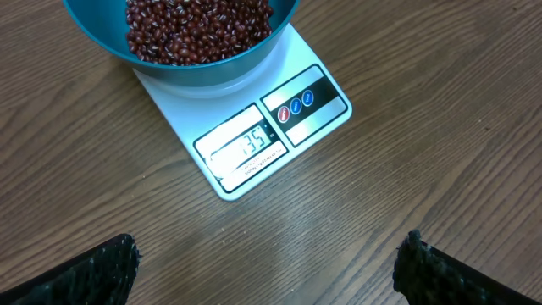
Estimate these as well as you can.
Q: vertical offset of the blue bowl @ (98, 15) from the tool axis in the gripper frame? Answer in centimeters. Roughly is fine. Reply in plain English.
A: The up/down move of the end effector in its own frame that lines it up with the blue bowl @ (98, 15) is 8 centimetres up.
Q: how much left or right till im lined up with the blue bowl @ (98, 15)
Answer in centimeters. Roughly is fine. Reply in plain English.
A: Roughly 13 centimetres left for the blue bowl @ (98, 15).
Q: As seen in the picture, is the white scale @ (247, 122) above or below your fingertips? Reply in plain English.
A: In the picture, the white scale @ (247, 122) is above the fingertips.
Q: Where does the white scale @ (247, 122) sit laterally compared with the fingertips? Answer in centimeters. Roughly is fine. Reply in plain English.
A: Close to 2 centimetres left.
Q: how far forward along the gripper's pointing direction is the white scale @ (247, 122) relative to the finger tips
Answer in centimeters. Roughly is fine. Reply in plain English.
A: About 17 centimetres along the axis.
